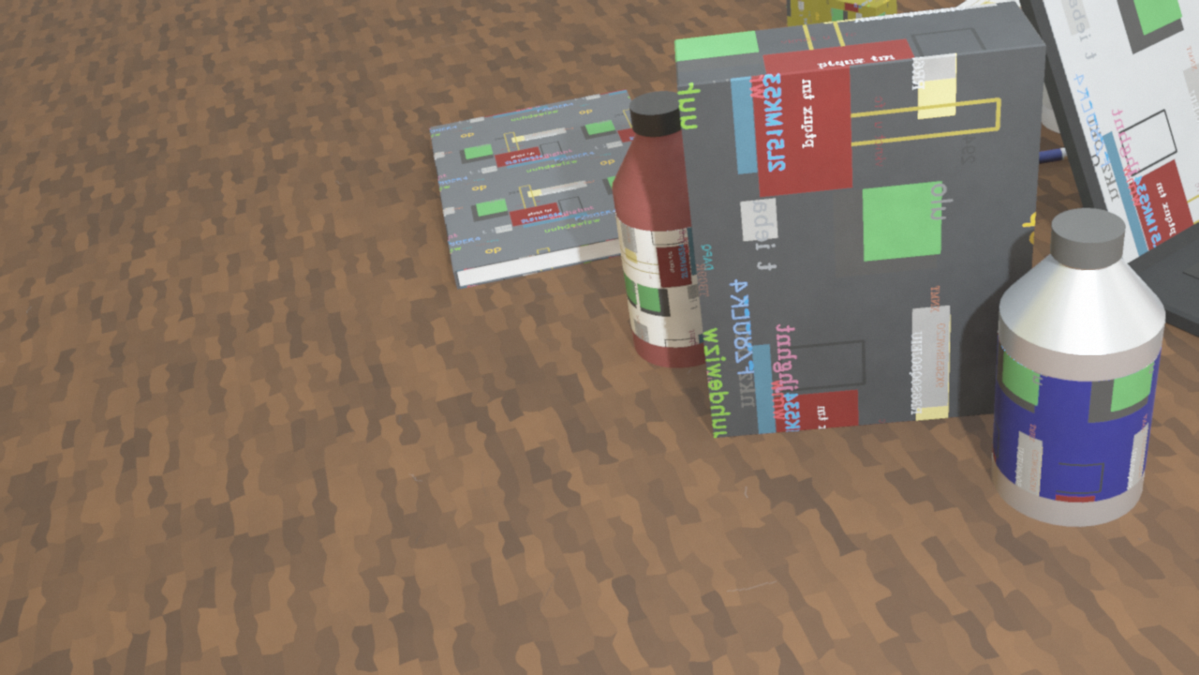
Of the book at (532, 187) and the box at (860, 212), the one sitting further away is the book.
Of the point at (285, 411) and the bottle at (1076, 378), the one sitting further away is the point at (285, 411).
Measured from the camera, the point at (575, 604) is 60.9 cm away.
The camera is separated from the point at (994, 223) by 61.9 cm.
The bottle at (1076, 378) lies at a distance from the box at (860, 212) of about 12.6 cm.
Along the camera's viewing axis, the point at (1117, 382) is 56.2 cm out.
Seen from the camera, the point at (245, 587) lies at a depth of 64.9 cm.
